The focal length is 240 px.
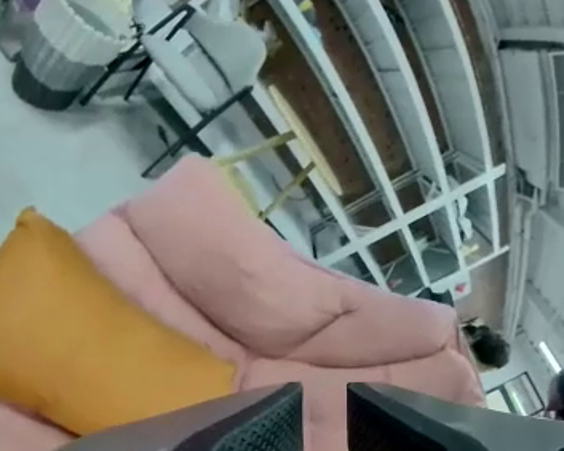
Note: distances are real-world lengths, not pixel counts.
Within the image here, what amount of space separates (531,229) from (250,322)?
162.28 inches

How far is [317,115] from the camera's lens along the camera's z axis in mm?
2109

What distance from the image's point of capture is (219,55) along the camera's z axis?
48.13 inches

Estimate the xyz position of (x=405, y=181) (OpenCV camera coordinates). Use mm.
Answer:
(1218, -475, 2247)

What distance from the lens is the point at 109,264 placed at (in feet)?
1.055

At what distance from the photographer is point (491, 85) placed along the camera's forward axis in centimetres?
174.3

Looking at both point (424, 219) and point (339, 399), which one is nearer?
point (339, 399)

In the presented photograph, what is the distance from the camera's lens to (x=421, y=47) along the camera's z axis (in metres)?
1.642

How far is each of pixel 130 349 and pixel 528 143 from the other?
3081 mm

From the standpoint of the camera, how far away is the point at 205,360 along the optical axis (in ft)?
1.052

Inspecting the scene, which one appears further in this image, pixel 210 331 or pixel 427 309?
pixel 427 309

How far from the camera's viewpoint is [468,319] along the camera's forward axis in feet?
11.608

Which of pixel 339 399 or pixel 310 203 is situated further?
pixel 310 203

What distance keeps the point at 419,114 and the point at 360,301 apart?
5.002ft

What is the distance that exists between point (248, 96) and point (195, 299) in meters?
2.120

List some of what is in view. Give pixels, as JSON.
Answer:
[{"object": "pillow", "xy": [63, 330]}]

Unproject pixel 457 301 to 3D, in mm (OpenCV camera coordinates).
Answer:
(2943, 1220, 3268)

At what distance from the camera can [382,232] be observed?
6.252 ft
